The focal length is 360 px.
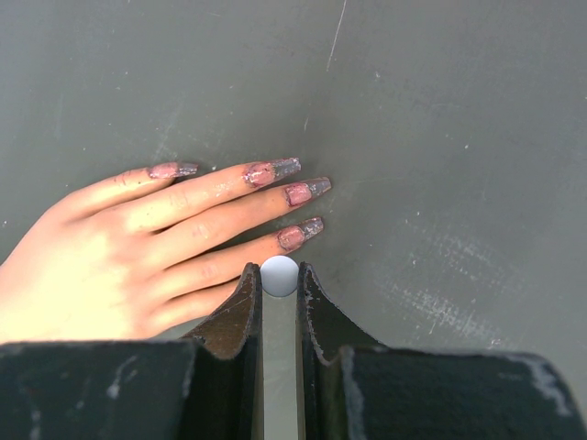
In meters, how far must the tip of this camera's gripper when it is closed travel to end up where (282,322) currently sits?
0.05

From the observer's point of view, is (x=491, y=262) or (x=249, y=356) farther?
(x=491, y=262)

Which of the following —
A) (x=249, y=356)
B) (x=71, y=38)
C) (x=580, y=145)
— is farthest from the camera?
(x=71, y=38)

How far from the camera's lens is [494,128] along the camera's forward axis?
168mm

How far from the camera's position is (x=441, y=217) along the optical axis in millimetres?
173

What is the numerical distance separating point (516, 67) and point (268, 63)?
120 millimetres

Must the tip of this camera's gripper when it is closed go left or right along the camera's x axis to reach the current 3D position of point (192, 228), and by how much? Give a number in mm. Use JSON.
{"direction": "left", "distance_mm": 44}

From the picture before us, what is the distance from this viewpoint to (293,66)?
0.609 ft

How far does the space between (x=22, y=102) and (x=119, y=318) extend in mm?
151

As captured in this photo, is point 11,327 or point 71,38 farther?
point 71,38

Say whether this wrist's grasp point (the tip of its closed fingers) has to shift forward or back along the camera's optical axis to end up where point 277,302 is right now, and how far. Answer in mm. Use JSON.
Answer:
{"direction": "forward", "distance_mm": 41}

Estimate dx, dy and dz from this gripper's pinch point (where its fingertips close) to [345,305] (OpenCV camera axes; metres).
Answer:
(0.030, 0.022, 0.034)

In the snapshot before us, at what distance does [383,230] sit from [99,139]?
169mm

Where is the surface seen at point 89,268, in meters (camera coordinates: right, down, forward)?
(-0.097, 0.022, 0.170)

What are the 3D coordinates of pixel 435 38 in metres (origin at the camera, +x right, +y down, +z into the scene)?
(0.069, -0.089, 0.172)

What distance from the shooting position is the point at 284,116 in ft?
0.61

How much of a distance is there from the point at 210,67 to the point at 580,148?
185 mm

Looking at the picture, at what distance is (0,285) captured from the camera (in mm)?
179

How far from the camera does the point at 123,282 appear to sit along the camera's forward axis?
17.1 centimetres

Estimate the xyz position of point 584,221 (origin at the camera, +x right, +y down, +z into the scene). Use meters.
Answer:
(0.132, -0.001, 0.161)

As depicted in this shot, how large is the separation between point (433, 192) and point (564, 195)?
57mm

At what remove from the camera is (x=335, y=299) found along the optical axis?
7.22 inches

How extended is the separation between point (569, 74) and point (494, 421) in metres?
0.19

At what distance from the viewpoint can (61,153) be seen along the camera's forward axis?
0.21 metres

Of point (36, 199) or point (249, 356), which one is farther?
point (36, 199)

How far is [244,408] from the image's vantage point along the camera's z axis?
6.5 centimetres

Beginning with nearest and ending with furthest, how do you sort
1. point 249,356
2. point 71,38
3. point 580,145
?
point 249,356
point 580,145
point 71,38
